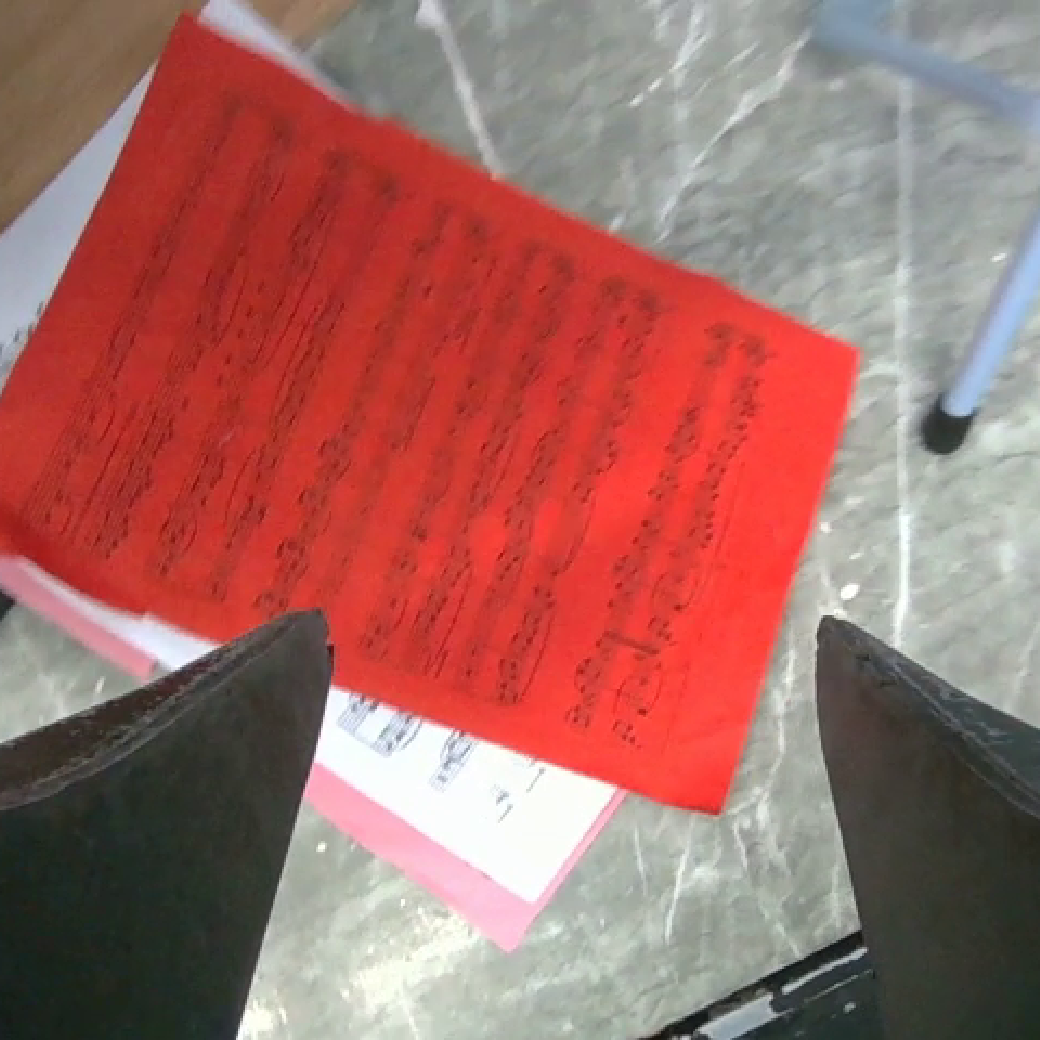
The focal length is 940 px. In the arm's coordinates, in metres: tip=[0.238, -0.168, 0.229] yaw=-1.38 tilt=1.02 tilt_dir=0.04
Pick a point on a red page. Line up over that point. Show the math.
Red page: at (382, 406)
Going straight down, the gripper lands at: (459, 634)
Error right in the picture: about -0.032 m
Error up in the picture: about 0.087 m
Picture right, in the arm's axes = (cos(yaw), sin(yaw)) = (cos(-1.38), sin(-1.38)) = (0.190, -0.982)
Picture up, in the arm's axes = (-sin(yaw), cos(yaw)) = (0.982, 0.190)
Move = error right * picture right + error up * picture up = -0.032 * (0.190, -0.982) + 0.087 * (0.982, 0.190) = (0.079, 0.048) m
Target = tip + move = (0.238, -0.168) + (0.079, 0.048) = (0.317, -0.120) m
Length of the move = sqrt(0.079^2 + 0.048^2) = 0.092 m
Lined up before the move (within 0.02 m)? 0.092 >= 0.02, so no
